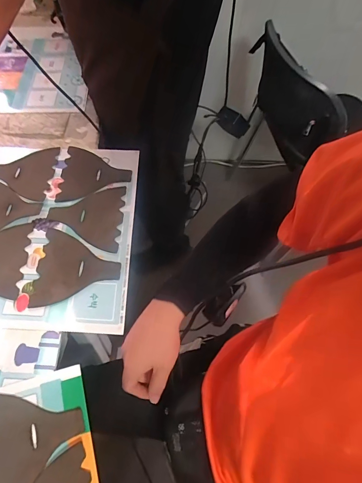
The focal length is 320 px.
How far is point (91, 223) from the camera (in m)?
0.608
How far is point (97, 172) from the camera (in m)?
0.667
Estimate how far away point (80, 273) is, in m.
0.559
